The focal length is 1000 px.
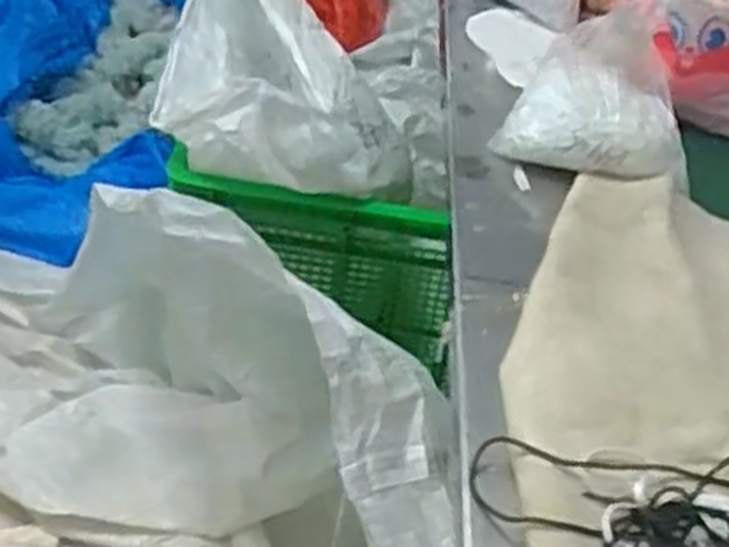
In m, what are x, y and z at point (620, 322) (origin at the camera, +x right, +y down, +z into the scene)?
(0.246, 0.047, 0.953)

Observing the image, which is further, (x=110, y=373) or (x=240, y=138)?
(x=110, y=373)

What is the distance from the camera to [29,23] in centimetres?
187.3

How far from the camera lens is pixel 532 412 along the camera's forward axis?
0.846 meters

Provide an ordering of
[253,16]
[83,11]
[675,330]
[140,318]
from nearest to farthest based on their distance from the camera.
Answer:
[675,330], [253,16], [140,318], [83,11]

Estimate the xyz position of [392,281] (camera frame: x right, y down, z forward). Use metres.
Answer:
(0.041, 0.011, 1.436)

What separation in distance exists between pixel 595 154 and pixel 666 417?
0.353 m

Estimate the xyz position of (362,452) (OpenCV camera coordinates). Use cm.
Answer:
(-0.2, 19.1, 106.4)

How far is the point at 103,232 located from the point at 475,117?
0.673m

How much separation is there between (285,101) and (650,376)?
1.922 feet

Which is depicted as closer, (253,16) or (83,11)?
(253,16)

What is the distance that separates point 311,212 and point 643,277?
1.617ft

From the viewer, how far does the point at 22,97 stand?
6.151 ft

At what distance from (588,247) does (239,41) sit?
656 millimetres

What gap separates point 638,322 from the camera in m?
0.954

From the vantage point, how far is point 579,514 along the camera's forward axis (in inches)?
30.51

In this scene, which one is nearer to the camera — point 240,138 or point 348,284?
point 240,138

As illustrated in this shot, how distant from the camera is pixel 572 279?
98.3 centimetres

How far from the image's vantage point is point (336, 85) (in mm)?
1396

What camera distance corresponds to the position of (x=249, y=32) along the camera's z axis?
1.434 m

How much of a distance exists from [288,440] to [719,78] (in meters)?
0.728

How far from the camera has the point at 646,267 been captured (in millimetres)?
1022

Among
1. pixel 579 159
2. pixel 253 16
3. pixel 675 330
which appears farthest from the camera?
pixel 253 16
